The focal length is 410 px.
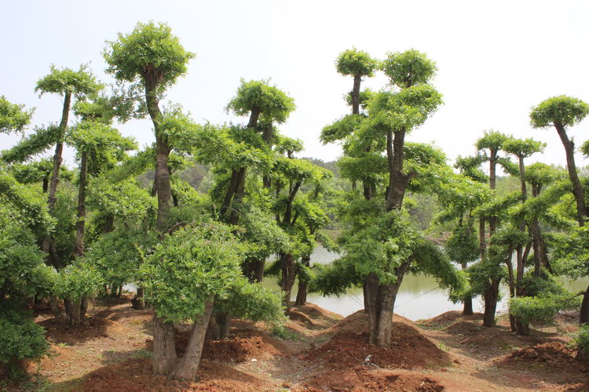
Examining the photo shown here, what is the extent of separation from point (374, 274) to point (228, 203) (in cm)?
482

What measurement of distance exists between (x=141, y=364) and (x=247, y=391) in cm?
262

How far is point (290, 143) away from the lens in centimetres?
1933

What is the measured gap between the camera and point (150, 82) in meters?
9.84

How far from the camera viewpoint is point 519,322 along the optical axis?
15.5 meters

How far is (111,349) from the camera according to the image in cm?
1146

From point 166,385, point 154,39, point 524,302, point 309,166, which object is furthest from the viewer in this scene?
point 309,166

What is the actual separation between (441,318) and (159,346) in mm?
16579

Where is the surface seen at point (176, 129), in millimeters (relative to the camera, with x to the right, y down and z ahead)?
(-2582, -1450, 8883)

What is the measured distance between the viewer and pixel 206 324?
897cm

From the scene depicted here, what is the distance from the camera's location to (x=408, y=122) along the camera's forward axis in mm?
10836

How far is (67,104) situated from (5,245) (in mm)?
5285

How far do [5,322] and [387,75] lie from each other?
11607mm

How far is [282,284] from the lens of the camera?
20.6 m

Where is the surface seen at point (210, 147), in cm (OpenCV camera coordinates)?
(-194, -114, 942)

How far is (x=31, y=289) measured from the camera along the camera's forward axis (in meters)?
8.34

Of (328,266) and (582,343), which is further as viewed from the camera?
(328,266)

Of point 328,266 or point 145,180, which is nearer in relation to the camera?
point 328,266

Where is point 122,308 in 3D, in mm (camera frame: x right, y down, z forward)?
(-7312, 4802, 17328)

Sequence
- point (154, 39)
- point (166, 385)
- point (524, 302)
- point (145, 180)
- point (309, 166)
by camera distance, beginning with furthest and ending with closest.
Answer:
point (145, 180) > point (309, 166) > point (524, 302) > point (154, 39) > point (166, 385)

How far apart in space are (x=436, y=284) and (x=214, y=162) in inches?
1079

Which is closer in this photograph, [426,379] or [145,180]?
[426,379]

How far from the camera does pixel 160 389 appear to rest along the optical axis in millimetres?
7848
